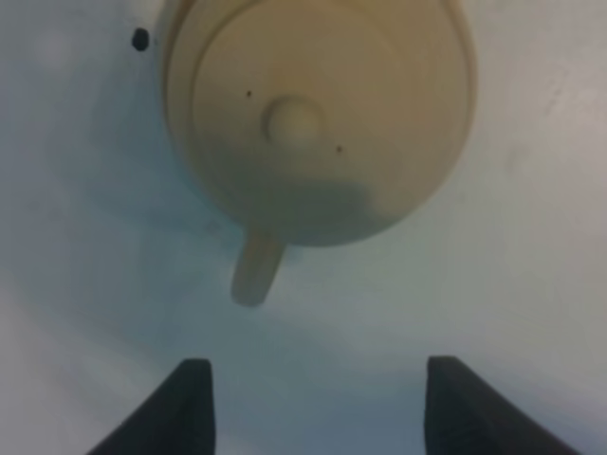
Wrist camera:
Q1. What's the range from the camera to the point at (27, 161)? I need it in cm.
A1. 25.3cm

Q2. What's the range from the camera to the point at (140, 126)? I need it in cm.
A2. 24.0cm

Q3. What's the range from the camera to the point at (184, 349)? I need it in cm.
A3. 27.9cm

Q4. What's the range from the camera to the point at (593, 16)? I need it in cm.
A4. 20.5cm

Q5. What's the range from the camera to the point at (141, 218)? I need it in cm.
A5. 25.6cm

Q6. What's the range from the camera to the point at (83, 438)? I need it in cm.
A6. 30.9cm

